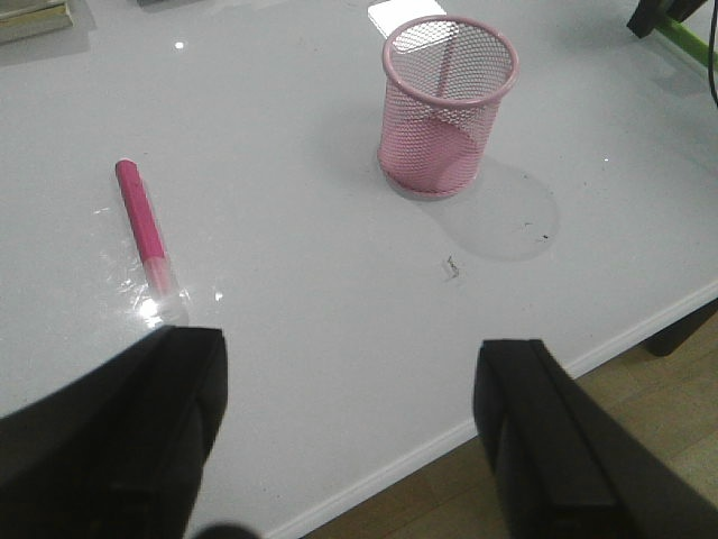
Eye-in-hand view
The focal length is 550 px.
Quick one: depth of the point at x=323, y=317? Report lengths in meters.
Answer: 0.366 meters
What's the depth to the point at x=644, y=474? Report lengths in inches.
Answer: 2.9 inches
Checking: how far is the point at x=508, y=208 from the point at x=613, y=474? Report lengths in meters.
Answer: 0.358 meters
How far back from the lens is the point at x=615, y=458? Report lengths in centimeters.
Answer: 7.7 centimeters
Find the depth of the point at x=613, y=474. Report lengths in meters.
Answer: 0.074 meters
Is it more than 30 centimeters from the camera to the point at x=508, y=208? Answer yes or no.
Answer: Yes
